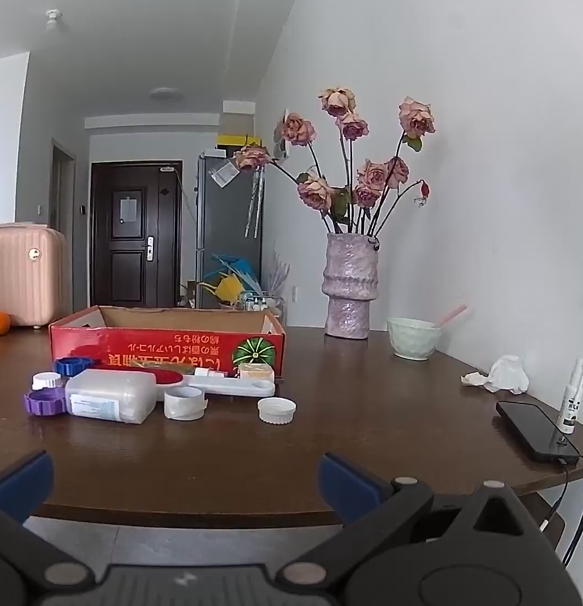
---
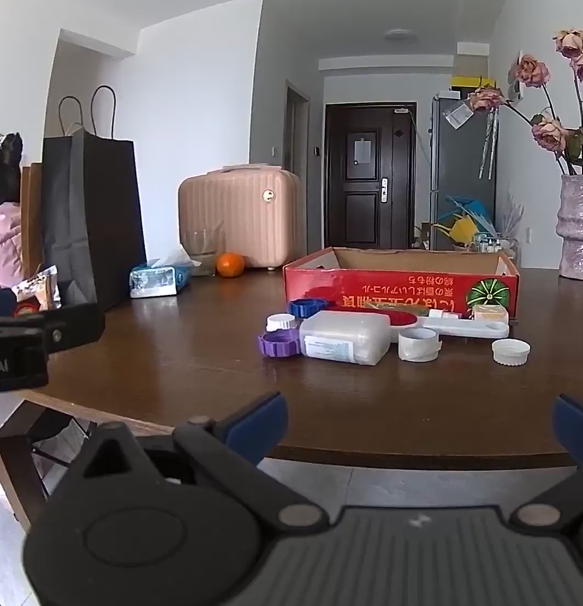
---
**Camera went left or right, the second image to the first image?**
right

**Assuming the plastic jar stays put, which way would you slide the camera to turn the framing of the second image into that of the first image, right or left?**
right

